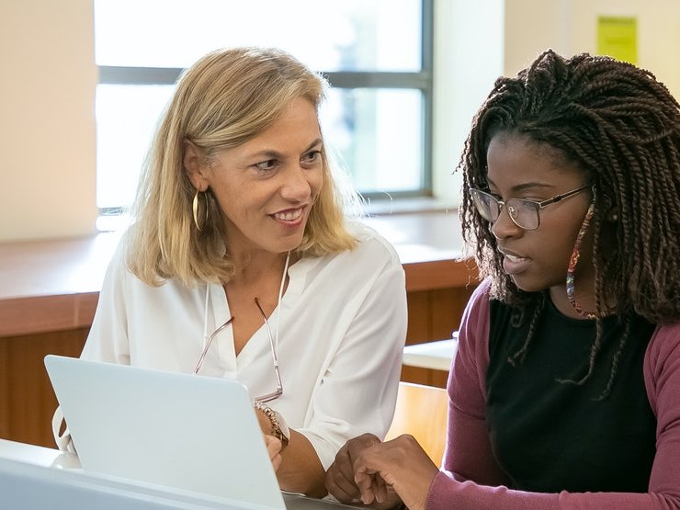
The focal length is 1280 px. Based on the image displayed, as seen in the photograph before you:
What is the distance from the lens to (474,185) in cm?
150

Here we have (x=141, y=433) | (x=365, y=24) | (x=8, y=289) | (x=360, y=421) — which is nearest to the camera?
(x=141, y=433)

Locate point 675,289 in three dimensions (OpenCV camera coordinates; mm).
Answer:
(340, 35, 1281)

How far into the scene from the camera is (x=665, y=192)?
1.30 m

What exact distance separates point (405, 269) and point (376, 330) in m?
1.51

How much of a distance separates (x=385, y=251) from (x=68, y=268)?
4.61 ft

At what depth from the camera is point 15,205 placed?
141 inches

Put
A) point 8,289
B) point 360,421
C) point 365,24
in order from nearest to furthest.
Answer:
point 360,421, point 8,289, point 365,24

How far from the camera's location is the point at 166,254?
1811 mm

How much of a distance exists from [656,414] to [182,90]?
32.2 inches

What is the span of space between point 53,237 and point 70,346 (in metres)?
0.86

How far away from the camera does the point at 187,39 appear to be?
14.4 feet

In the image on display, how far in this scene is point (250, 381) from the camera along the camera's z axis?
176cm

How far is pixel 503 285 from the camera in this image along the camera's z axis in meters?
1.47

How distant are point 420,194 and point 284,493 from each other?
3705 millimetres

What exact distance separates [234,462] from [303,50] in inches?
147

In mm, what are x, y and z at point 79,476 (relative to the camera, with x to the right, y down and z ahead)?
(-177, 151, 875)

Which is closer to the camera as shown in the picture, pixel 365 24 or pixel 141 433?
pixel 141 433

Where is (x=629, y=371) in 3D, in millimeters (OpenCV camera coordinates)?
(303, 122, 1327)

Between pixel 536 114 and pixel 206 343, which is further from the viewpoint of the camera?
pixel 206 343

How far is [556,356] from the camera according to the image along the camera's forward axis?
1414 mm

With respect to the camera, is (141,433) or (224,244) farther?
(224,244)

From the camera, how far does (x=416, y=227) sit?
166 inches
